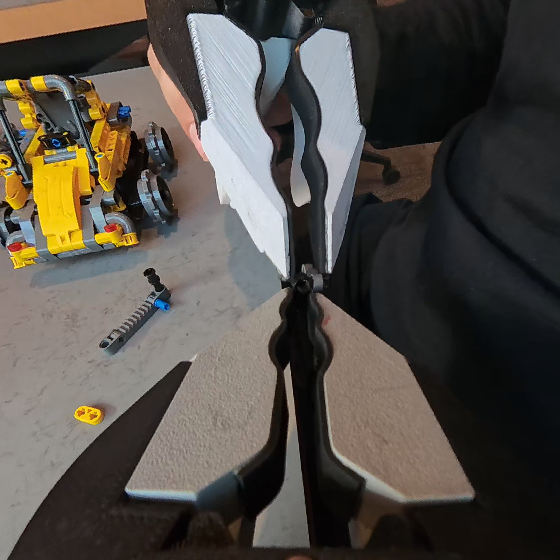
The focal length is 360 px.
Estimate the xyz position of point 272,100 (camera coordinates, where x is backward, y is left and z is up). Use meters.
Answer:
(-0.196, 0.002, 0.088)

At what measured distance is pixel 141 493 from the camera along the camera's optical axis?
6.1 centimetres

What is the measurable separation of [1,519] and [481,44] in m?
0.430

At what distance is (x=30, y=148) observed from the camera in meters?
0.299

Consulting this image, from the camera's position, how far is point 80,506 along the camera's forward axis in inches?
2.35

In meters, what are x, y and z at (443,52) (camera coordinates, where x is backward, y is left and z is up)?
(-0.299, -0.130, 0.174)

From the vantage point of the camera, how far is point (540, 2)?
0.584ft

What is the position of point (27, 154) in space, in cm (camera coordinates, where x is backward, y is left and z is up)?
(-29.2, 18.2, 8.8)

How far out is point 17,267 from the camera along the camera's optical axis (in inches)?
10.54

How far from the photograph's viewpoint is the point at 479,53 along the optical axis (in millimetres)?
297

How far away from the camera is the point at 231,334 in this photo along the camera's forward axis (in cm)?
10.6

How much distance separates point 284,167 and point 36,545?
0.249 metres

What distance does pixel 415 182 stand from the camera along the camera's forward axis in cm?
142.1

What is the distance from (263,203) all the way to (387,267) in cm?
14.0

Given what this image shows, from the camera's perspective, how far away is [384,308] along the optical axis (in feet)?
0.766

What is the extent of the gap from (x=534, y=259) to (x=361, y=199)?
0.973ft
